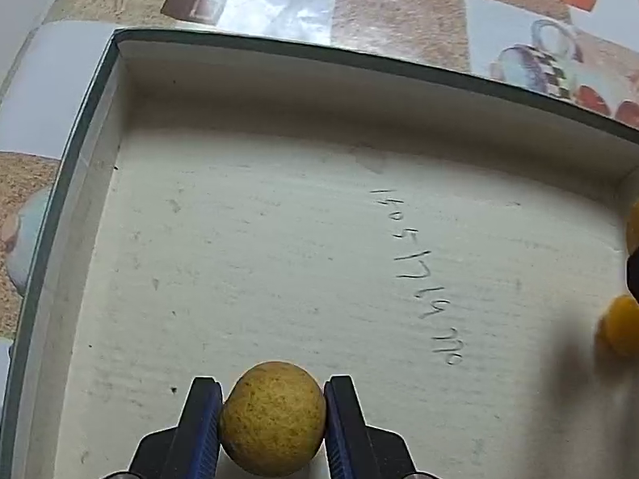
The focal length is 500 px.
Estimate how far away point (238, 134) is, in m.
0.170
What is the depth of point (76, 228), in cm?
14.2
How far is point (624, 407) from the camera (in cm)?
14.8
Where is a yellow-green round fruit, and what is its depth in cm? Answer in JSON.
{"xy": [275, 409], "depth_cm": 10.5}
